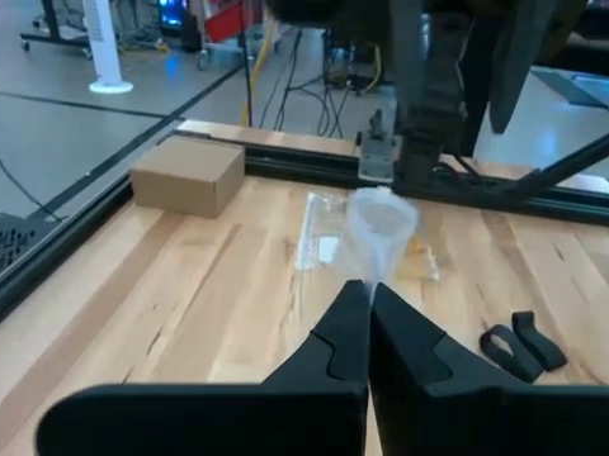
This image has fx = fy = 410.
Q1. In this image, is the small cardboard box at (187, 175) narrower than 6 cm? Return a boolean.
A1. false

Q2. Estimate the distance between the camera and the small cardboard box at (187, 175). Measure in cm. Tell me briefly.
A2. That's 47.7 cm.

